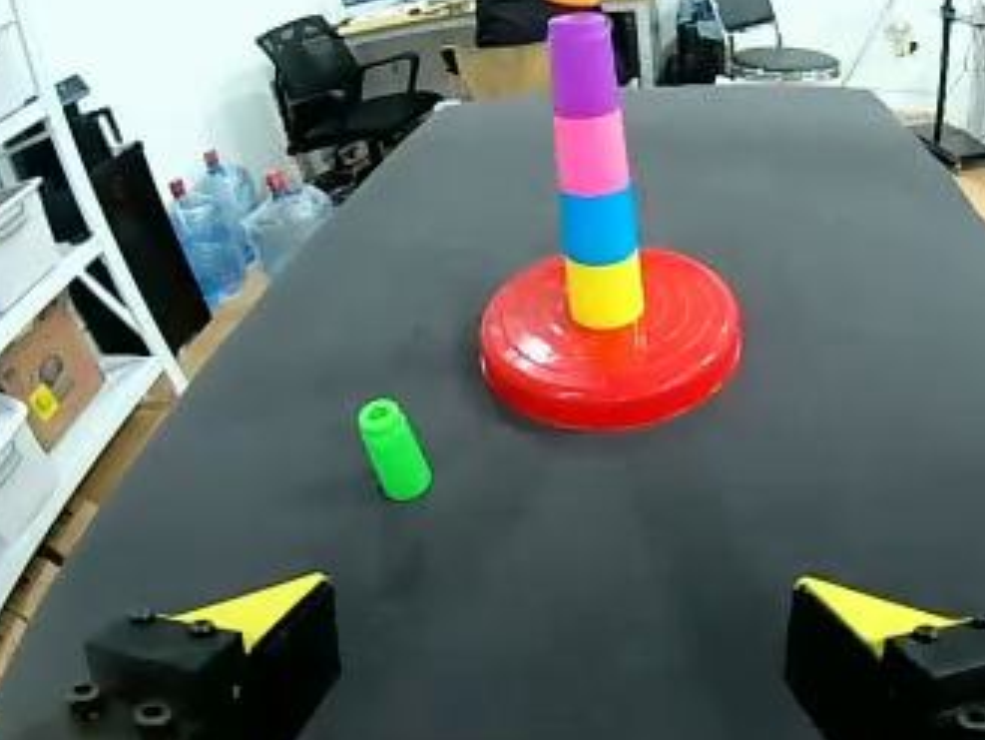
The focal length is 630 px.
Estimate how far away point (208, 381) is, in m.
0.451
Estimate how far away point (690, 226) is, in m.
0.542
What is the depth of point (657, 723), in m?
0.224
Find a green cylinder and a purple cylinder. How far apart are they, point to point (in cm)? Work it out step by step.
Green cylinder: at (393, 447), depth ≈ 32.1 cm
Purple cylinder: at (585, 91), depth ≈ 31.2 cm
Gap across the image ≈ 21.3 cm
Depth gap = 32.1 - 31.2 = 0.9 cm
Distance = √(gap across the image² + depth gap²) = √(21.3² + 0.9²) = 21.3 cm
